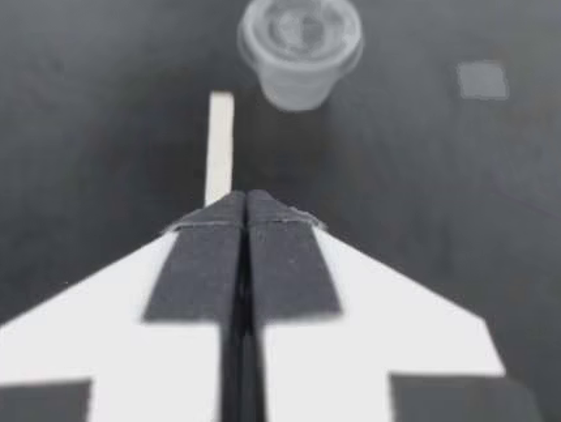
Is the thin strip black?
No, the thin strip is pale, close to white.

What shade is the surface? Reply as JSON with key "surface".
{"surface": "dark grey"}

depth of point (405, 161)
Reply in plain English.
Point (405, 161) sits 31.5 centimeters from the camera.

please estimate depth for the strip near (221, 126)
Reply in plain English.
Relative to the camera, the strip near (221, 126) sits at a depth of 31.9 centimeters.

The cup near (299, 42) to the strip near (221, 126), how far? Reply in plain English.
The direct distance between the cup near (299, 42) and the strip near (221, 126) works out to 4.5 centimeters.

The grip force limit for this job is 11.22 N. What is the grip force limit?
The grip force limit is 11.22 N.

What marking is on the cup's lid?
Round, ring-like ridges

